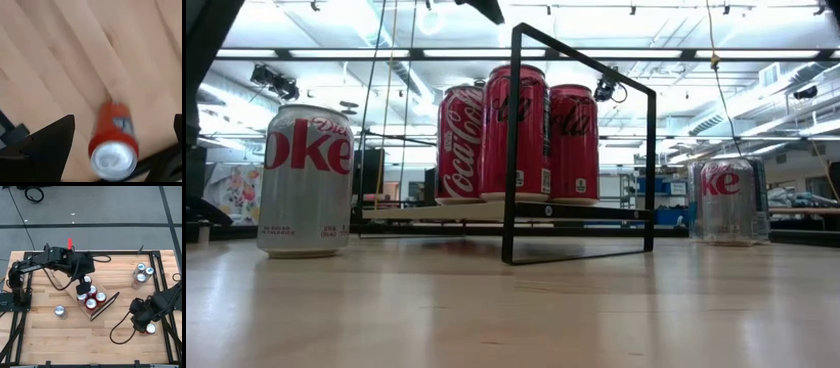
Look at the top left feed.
Which direction and how far sideways to align the fingertips with the can at pixel x=113, y=140 (mm)? Roughly is fine. 8 to the left
From the camera's perspective on the wrist, up or down to point at the can at pixel x=113, y=140? down
How far is the can at pixel x=113, y=140 from where the picture was taken (mm)? Roughly is fine. Just the number. 188
